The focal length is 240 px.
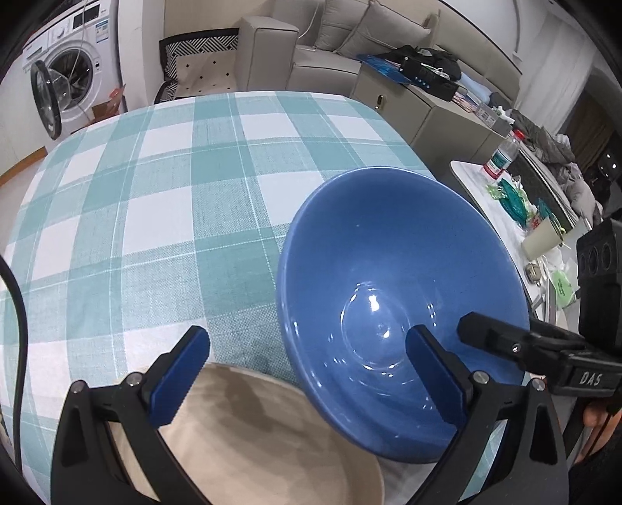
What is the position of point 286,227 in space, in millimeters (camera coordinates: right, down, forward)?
(-22, -29, 226)

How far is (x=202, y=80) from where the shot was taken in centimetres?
121.9

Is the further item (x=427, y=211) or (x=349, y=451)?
(x=427, y=211)

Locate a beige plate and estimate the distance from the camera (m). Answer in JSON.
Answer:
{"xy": [249, 447], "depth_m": 0.119}

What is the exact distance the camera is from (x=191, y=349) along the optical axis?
0.087 metres

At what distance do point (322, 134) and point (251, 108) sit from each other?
13.0 centimetres

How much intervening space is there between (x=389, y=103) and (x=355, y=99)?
0.217m

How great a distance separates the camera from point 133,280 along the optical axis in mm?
166

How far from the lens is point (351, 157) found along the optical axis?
0.307 m

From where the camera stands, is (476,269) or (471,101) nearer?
(476,269)

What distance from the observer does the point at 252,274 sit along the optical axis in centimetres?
19.6

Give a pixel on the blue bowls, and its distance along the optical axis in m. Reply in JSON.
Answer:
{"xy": [397, 295], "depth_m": 0.178}

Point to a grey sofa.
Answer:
(334,43)

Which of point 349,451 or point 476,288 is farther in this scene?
point 476,288

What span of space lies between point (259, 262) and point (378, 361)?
0.412ft

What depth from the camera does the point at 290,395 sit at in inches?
4.74

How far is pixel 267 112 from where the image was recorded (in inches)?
12.97

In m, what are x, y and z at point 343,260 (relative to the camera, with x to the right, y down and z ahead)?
(0.023, 0.002, 0.159)

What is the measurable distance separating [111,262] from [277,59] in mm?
1013

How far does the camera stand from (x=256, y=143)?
28.2 centimetres

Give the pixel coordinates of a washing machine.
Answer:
[66, 74]
